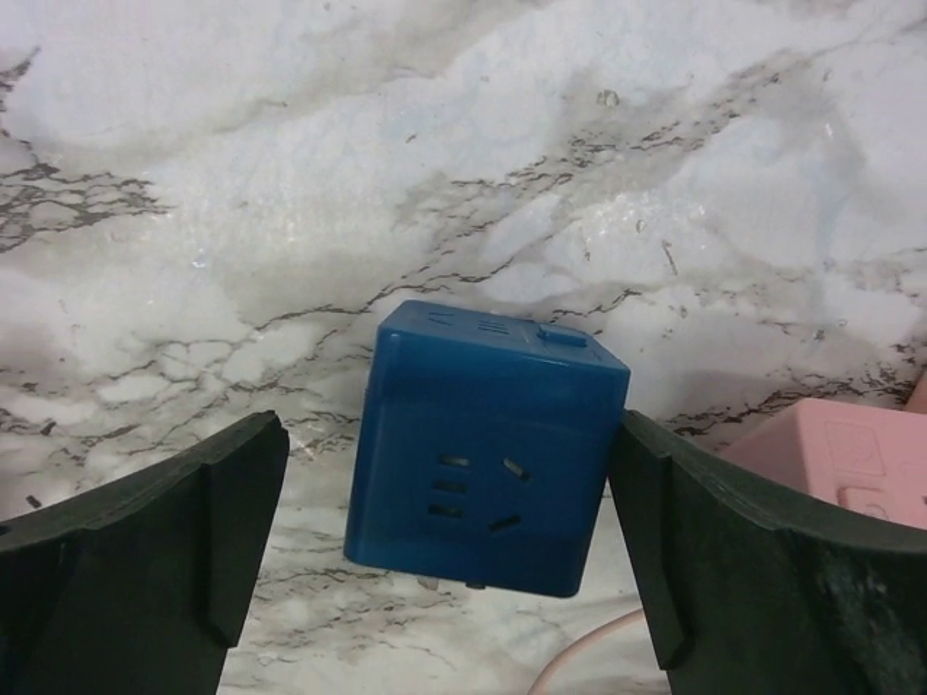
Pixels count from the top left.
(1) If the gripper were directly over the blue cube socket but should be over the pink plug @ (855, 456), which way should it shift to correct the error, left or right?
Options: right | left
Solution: right
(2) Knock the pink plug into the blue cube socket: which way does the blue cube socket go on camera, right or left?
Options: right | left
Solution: left
